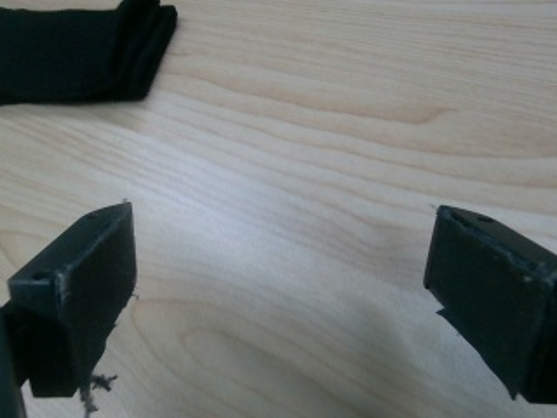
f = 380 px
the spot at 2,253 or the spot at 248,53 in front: spot at 2,253
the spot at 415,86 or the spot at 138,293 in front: spot at 138,293
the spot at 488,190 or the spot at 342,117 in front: spot at 488,190
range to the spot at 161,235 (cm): 14.5
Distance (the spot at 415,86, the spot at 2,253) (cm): 19.3
